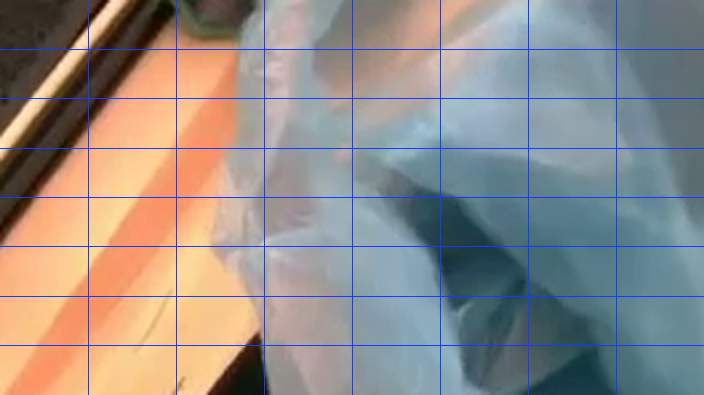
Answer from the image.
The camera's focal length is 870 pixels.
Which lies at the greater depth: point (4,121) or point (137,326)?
Point (4,121)

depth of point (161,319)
Around 42.7 cm

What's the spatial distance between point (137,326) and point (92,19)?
Around 47.6 cm

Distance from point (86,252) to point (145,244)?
Around 3.2 cm

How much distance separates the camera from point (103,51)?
Around 51.8 cm

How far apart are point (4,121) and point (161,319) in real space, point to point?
Around 39.3 cm

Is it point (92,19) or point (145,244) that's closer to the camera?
Point (145,244)

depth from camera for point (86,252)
Around 44.7 cm

